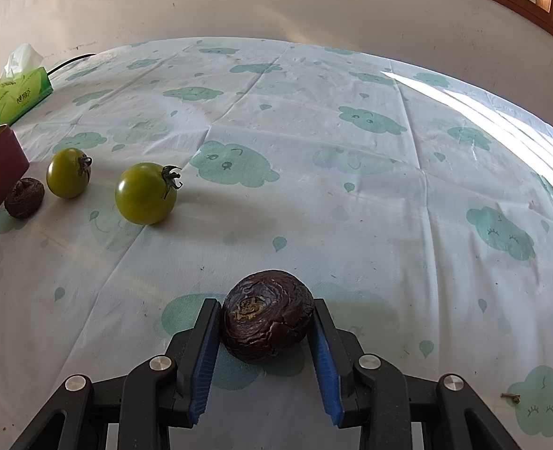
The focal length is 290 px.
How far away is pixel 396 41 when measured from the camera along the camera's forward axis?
0.645 metres

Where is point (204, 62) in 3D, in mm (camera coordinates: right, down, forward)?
(-100, -233, 359)

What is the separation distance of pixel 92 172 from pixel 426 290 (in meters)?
0.245

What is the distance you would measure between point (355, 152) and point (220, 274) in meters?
0.139

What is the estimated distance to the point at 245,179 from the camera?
0.187 meters

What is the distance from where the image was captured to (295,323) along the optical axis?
9.9cm

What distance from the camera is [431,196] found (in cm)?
18.5

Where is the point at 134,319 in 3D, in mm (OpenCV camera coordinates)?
(-67, 45, 121)

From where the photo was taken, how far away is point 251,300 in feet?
0.350

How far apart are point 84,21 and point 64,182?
1.136 m

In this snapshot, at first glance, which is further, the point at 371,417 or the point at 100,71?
the point at 100,71

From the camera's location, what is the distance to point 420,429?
90 mm

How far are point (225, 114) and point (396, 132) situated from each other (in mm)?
157

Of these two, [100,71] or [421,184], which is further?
[100,71]

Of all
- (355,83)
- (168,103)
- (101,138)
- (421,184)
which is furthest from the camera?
(355,83)

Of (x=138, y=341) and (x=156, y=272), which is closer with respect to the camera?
(x=138, y=341)

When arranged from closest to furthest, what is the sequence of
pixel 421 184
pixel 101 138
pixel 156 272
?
pixel 156 272, pixel 421 184, pixel 101 138

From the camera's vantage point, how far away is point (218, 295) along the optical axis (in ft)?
0.436

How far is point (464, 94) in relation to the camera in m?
0.347

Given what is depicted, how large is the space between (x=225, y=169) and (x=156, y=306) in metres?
0.104

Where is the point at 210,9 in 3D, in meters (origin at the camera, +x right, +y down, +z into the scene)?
(-0.193, -0.663, 0.692)

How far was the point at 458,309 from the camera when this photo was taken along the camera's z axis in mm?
128

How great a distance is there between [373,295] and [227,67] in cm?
33.6
